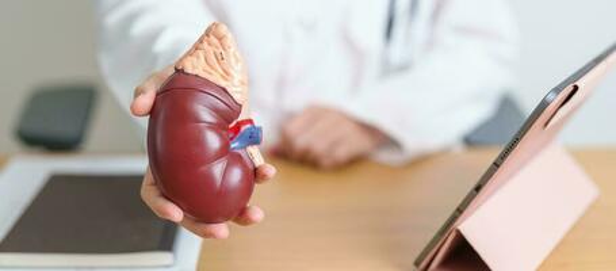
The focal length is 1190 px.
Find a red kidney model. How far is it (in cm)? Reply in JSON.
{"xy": [205, 132], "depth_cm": 94.0}
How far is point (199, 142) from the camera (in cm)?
93.8
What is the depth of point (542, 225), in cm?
119.0
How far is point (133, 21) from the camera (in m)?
1.290
